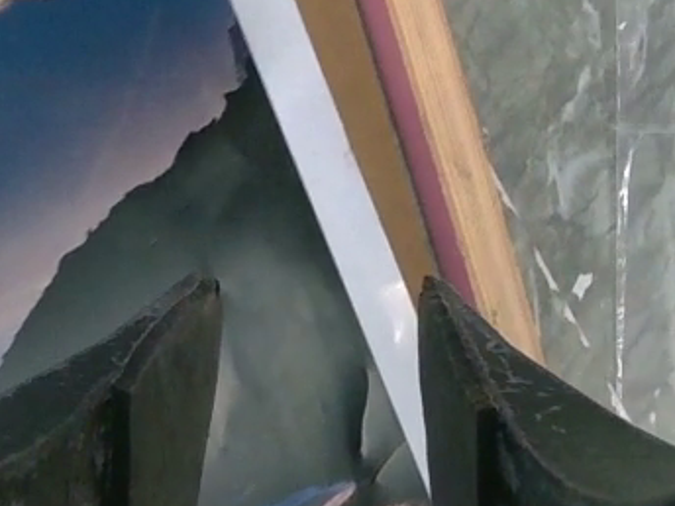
d(the surface at (205, 403), the surface at (485, 412)): 0.06 metres.
depth reading for the surface at (297, 332): 0.24 metres.
measured depth of the surface at (275, 426): 0.24 metres.
the surface at (77, 38) depth value: 0.20 metres.
